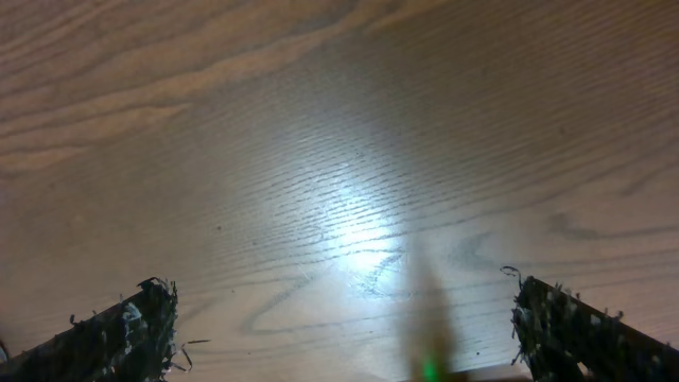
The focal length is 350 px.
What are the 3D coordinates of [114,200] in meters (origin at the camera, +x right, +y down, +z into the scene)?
(-0.199, 0.009, 0.306)

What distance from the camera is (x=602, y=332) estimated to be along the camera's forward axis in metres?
0.065

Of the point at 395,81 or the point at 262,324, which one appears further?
the point at 262,324

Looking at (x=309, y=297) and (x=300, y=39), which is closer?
(x=300, y=39)

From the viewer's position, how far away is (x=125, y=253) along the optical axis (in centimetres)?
33.1

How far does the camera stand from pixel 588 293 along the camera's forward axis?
305mm

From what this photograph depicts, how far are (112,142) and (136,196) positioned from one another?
1.97 inches

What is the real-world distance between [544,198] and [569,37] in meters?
0.118

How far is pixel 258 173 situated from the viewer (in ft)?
0.927

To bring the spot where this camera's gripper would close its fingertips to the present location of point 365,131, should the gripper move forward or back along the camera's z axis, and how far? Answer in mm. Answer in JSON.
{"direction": "forward", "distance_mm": 165}

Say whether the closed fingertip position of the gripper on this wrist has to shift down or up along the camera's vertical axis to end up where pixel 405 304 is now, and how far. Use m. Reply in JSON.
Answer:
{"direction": "down", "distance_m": 0.074}

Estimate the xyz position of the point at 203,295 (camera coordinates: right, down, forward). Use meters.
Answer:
(-0.134, 0.107, 0.346)

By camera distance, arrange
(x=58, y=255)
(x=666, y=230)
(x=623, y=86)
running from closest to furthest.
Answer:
(x=623, y=86) → (x=666, y=230) → (x=58, y=255)

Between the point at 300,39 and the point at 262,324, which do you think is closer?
the point at 300,39

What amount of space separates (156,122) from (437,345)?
0.332 m

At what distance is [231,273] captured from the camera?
33.0 centimetres

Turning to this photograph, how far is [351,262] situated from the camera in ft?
1.026

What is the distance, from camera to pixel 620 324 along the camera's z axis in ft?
0.221

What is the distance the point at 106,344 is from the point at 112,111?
257 millimetres

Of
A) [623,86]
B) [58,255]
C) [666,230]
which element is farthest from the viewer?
[58,255]

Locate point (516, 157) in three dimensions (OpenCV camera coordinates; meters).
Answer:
(0.136, -0.024, 0.258)

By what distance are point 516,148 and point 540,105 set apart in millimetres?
33

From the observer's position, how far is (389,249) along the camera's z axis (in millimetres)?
303

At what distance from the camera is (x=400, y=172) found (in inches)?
10.70

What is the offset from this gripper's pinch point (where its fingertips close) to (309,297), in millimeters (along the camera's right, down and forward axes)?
(-26, 70, 240)

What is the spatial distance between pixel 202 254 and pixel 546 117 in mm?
309

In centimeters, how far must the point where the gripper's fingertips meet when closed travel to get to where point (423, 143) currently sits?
19.1
